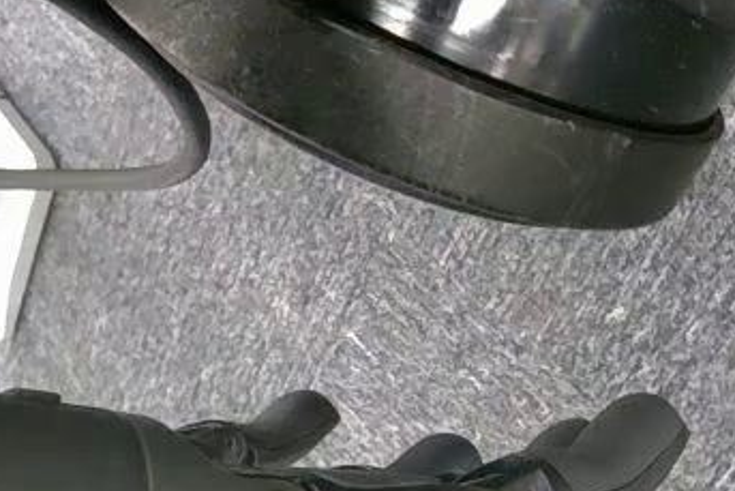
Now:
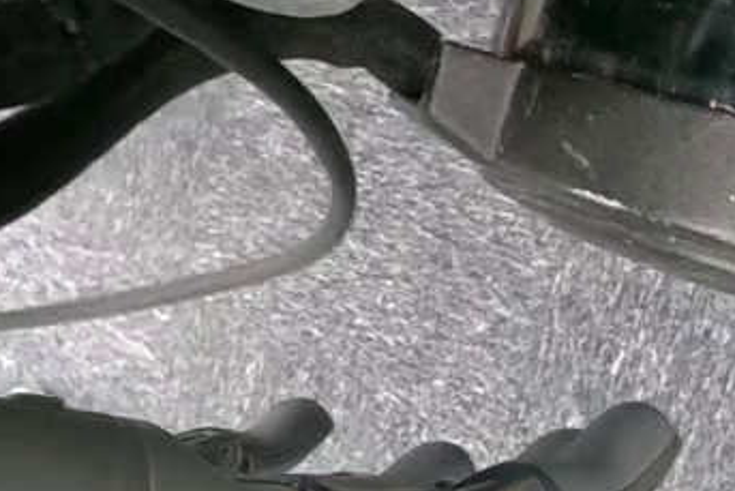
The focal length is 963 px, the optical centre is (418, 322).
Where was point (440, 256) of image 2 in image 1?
hidden
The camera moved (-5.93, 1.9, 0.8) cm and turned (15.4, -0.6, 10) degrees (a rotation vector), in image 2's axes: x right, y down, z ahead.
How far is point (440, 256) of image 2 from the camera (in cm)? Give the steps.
Same point in image 1: hidden, so can't triangulate
Depth: about 72.0 cm
